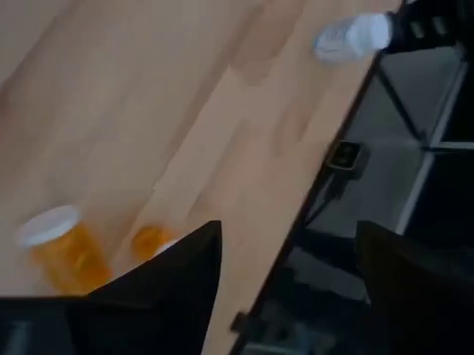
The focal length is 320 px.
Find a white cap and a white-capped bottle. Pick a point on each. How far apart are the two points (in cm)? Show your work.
White cap: pixel (54, 222), depth ~ 22.6 cm
White-capped bottle: pixel (356, 35), depth ~ 37.3 cm
Offset across the image ~ 32.6 cm
Depth offset = 37.3 - 22.6 = 14.7 cm
Total distance = sqrt(offset across the image**2 + depth offset**2) = sqrt(32.6**2 + 14.7**2) = 35.8 cm
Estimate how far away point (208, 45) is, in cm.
32.1
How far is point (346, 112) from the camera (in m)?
0.470
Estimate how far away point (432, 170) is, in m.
2.360
